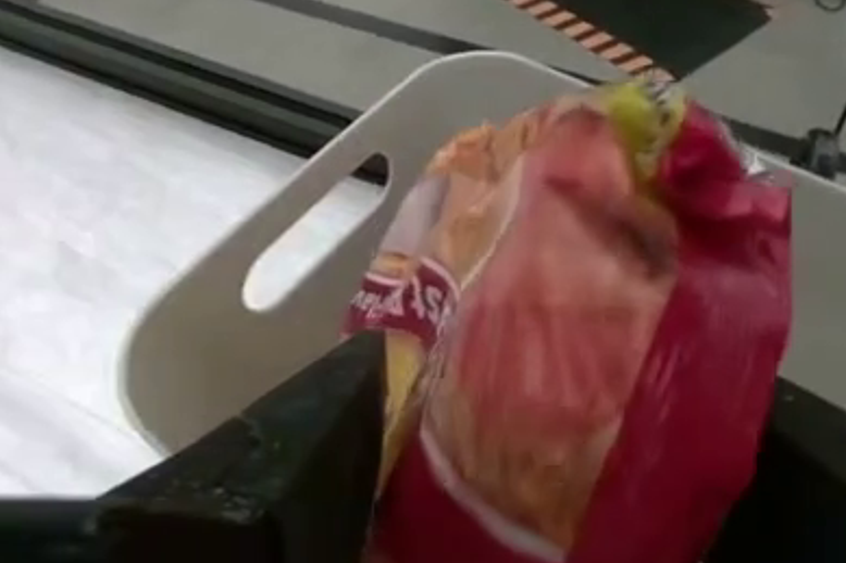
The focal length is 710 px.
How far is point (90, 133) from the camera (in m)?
0.294
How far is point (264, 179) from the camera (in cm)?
27.6
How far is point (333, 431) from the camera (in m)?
0.074
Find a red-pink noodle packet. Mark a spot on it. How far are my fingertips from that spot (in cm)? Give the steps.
Where the fingertips would meet: at (515, 353), depth ≈ 10.9 cm
Red-pink noodle packet: at (564, 340), depth ≈ 7.5 cm
Ahead = object depth - fingertip depth = 7.5 - 10.9 = -3.4 cm
Right of the fingertips ≈ 0.2 cm
Down from the fingertips ≈ -0.7 cm
Distance = √(ahead² + right² + down²) = √((-3.4)² + 0.2² + (-0.7)²) = 3.5 cm
